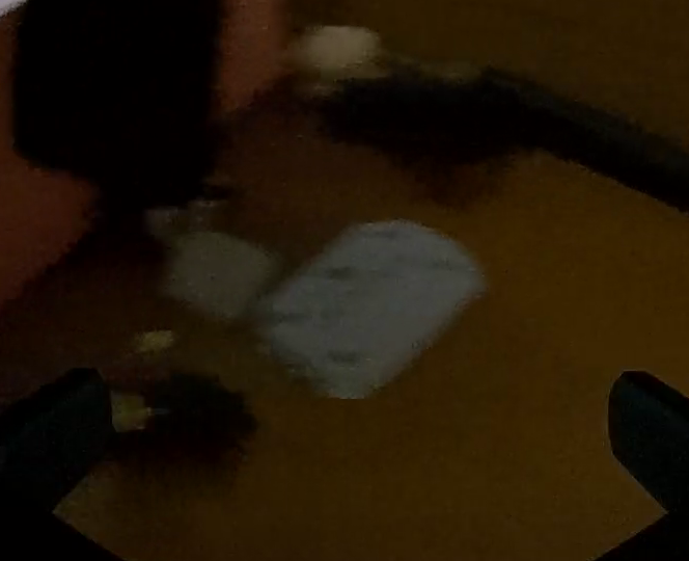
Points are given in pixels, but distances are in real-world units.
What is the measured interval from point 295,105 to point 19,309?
13.9 centimetres

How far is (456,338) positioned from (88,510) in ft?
0.382

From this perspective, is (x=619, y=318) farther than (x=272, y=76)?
No

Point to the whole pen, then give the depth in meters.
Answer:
(604, 155), 0.260 meters

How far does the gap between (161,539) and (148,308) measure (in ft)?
0.266

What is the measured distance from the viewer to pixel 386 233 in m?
0.252

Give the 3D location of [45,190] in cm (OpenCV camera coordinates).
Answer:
(-9.8, -2.8, 24.0)

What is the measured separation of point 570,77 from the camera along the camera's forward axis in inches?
10.48

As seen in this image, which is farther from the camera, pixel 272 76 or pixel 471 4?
pixel 272 76

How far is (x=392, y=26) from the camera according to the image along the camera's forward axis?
315 millimetres

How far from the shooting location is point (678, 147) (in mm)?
248

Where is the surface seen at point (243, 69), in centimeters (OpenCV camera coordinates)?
(-4.2, -8.6, 30.6)

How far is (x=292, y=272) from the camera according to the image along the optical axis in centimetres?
24.8

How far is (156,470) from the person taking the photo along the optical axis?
207 mm

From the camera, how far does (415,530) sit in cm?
18.7

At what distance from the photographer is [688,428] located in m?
0.100

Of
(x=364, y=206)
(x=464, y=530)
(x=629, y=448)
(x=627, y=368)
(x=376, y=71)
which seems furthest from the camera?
(x=376, y=71)

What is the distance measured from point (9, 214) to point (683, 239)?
220 millimetres
